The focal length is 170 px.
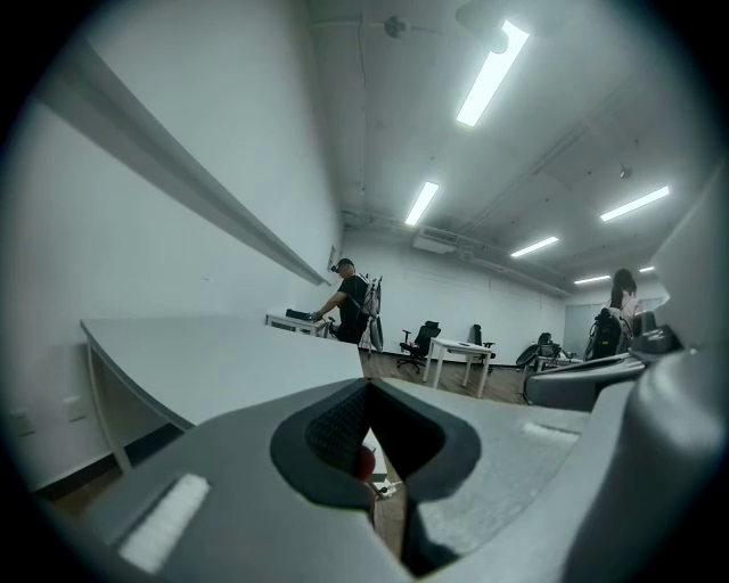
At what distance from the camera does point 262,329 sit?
0.951 metres

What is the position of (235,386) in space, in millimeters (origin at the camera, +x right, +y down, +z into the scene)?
(-314, 231, 318)

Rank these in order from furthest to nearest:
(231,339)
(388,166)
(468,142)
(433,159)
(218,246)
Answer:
(388,166), (433,159), (468,142), (218,246), (231,339)

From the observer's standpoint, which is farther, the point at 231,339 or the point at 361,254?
the point at 361,254

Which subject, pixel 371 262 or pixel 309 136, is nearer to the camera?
pixel 309 136

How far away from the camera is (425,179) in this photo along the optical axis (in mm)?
2442

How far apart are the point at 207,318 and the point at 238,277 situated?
40.8cm

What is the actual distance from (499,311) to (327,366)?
17.025 feet

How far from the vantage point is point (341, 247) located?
4.038 meters

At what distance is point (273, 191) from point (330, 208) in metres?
1.614

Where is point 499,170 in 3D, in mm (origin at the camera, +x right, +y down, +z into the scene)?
(1913, -1735, 1816)

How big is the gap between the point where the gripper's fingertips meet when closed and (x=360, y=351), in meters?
3.908

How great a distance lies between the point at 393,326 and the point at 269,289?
2.969 m

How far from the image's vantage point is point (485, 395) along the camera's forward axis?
2061mm

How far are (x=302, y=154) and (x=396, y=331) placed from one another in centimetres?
369.3

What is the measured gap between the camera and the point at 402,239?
13.648ft

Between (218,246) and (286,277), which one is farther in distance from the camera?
(286,277)

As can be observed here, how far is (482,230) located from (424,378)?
3412mm

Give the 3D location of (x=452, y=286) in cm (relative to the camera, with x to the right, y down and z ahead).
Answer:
(217.4, -8.6, 410.1)

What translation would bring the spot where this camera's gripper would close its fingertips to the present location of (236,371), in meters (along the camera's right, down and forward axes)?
(-0.373, 0.176, 0.274)

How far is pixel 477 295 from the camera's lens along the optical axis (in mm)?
4112

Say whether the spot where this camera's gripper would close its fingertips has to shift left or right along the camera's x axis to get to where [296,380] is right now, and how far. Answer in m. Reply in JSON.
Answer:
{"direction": "left", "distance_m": 0.216}

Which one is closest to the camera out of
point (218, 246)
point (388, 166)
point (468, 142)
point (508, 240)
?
point (218, 246)

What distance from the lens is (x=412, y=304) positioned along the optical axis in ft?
13.141

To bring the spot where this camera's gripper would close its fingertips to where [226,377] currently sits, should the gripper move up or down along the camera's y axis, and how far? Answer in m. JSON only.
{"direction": "down", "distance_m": 0.171}

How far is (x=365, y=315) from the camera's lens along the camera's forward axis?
5.893 ft

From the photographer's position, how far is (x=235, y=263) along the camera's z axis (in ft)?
3.395
